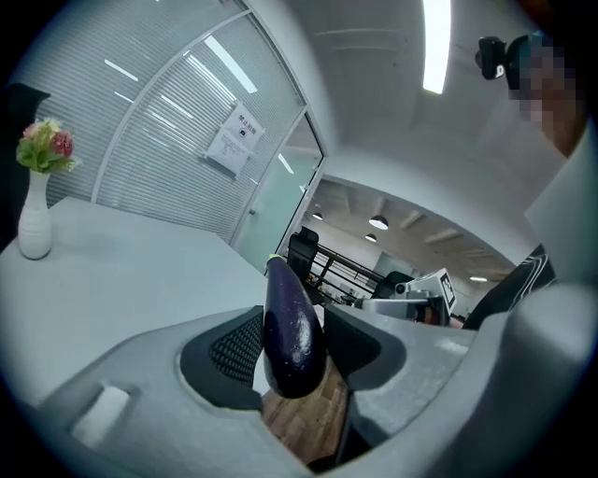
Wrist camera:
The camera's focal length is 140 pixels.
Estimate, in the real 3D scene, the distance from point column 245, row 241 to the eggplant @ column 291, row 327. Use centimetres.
220 cm.
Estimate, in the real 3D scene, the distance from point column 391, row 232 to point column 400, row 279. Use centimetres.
427 cm.
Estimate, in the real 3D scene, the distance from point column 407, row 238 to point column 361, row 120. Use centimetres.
452 cm.
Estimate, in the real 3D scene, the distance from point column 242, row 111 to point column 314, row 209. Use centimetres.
458 cm.
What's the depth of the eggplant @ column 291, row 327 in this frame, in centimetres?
9 cm.
